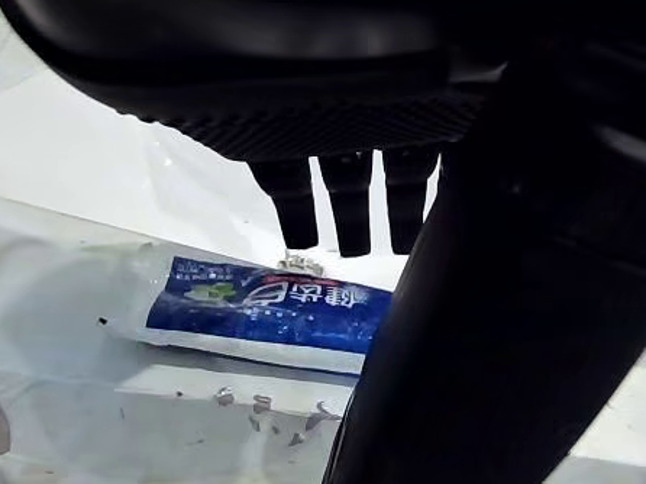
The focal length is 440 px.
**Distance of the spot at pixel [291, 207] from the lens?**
14.6 cm

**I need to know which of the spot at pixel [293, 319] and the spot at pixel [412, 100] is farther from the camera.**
the spot at pixel [293, 319]

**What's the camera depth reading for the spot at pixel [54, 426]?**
14.1 cm

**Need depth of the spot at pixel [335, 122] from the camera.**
7.0 cm

